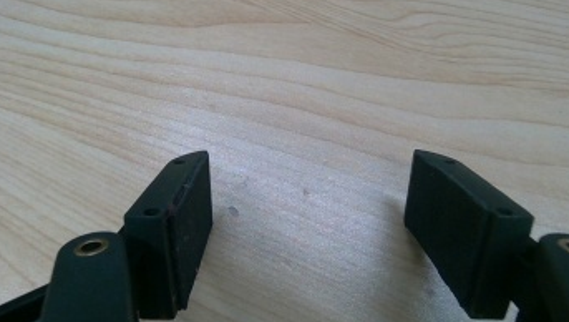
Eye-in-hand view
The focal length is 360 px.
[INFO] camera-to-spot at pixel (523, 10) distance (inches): 6.0
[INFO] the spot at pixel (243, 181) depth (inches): 4.4
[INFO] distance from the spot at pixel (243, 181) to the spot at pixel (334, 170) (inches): 1.1
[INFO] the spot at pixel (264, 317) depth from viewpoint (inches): 3.7
